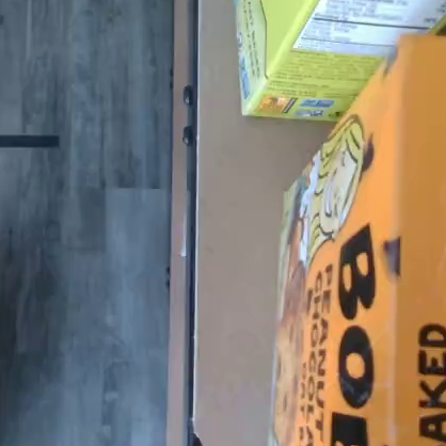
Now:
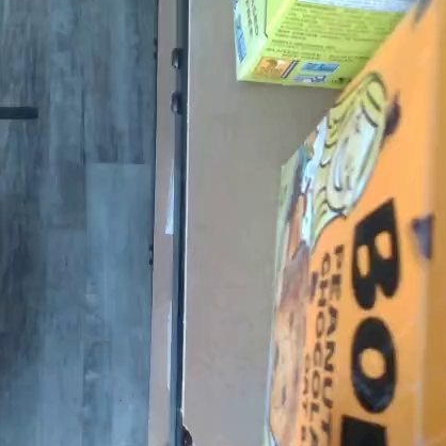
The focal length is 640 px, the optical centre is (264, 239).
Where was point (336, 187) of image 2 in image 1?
[327, 213]
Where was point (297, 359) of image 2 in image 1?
[296, 367]
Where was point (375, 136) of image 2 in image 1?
[355, 170]
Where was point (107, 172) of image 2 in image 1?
[125, 197]
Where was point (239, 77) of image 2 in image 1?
[244, 112]
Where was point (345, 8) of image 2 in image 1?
[335, 53]
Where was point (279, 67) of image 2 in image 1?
[279, 104]
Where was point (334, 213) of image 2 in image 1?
[325, 237]
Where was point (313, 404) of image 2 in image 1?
[309, 406]
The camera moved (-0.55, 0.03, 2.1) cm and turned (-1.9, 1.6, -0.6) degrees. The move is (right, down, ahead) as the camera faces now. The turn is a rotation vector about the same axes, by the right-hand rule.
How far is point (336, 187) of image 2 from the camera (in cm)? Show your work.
Match in image 1: (327, 213)
Lens distortion: small
Corrected for the turn = (327, 213) rotated by (1.9, -1.6, 0.6) degrees = (309, 192)
Parallax in x = 309 - 336 = -27 px
Pixels from centre = 309 - 264 = 45 px
Depth = (focal length * move right - pixels from centre * move ahead) / parallax = (640 * (-0.55) - 45 * 2.1) / (-27) = (-352 - 94.5) / (-27) = -446.5 / (-27) = 16.5 cm
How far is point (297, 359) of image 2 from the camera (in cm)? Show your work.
Match in image 1: (296, 367)
Lens distortion: small
Corrected for the turn = (296, 367) rotated by (1.9, -1.6, 0.6) degrees = (277, 345)
Parallax in x = 277 - 297 = -20 px
Pixels from centre = 277 - 264 = 13 px
Depth = (focal length * move right - pixels from centre * move ahead) / parallax = (640 * (-0.55) - 13 * 2.1) / (-20) = (-352 - 27.3) / (-20) = -379.3 / (-20) = 19.0 cm
